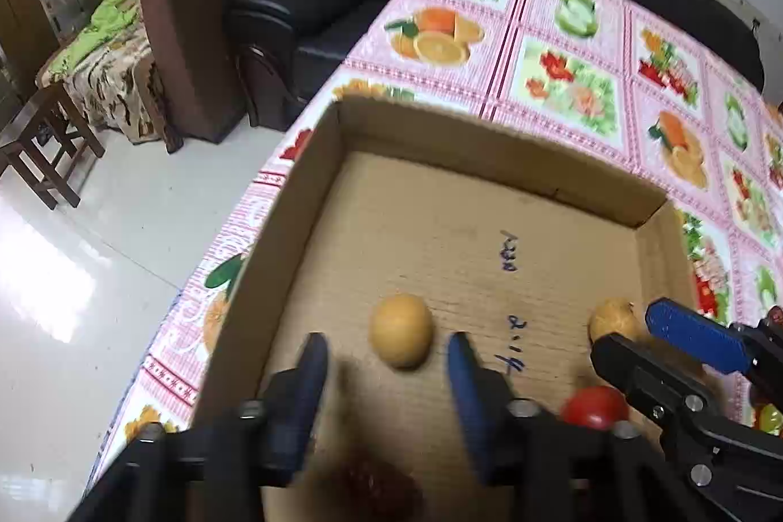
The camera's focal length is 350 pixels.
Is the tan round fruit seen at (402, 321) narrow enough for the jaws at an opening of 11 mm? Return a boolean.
False

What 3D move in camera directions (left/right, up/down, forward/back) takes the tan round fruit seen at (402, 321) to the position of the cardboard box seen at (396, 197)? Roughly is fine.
Left by 1 mm, up by 54 mm, forward by 55 mm.

